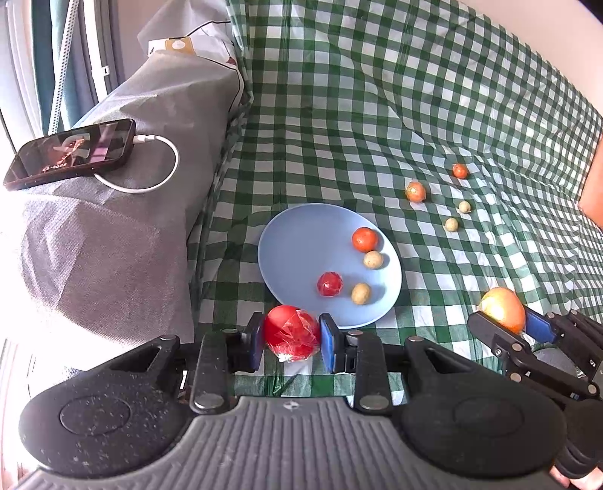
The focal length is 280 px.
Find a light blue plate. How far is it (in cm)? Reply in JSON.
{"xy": [298, 241], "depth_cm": 38.9}
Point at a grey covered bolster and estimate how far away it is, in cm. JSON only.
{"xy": [113, 226], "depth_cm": 19.9}
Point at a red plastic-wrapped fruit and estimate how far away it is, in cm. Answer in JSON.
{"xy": [291, 332], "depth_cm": 12.8}
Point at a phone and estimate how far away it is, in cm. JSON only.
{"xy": [72, 153], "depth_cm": 19.9}
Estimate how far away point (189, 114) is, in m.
0.322
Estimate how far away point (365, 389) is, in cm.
6.5
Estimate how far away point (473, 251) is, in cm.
45.5
